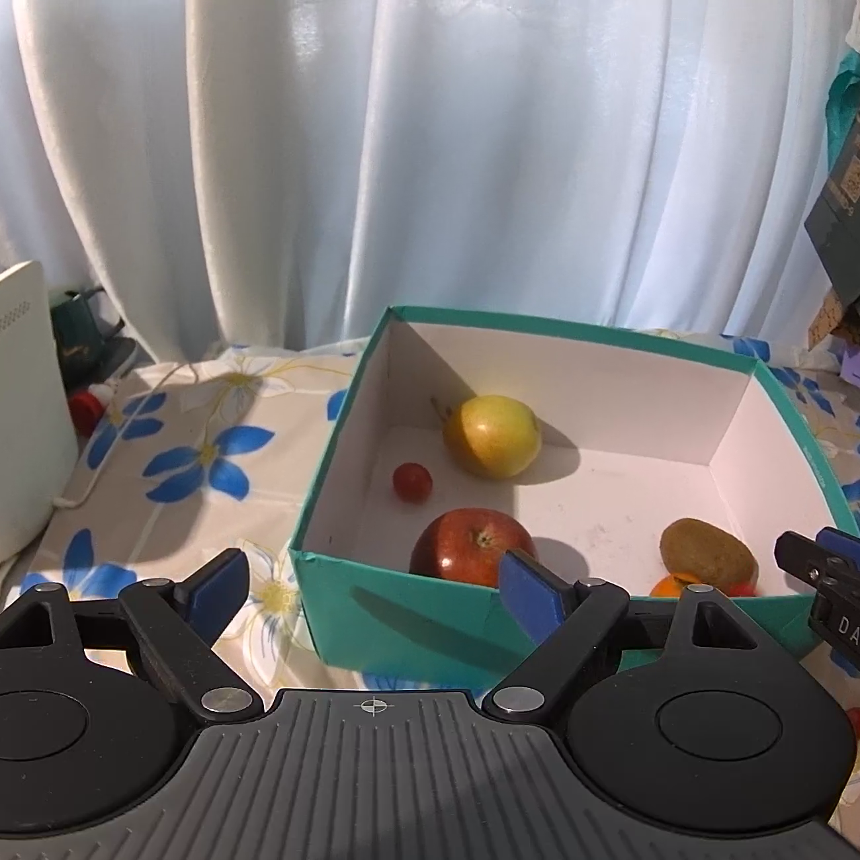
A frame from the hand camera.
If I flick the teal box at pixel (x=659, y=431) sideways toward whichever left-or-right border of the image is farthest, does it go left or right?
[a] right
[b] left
[b]

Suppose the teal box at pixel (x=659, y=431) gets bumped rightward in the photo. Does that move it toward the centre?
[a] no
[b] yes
[a]

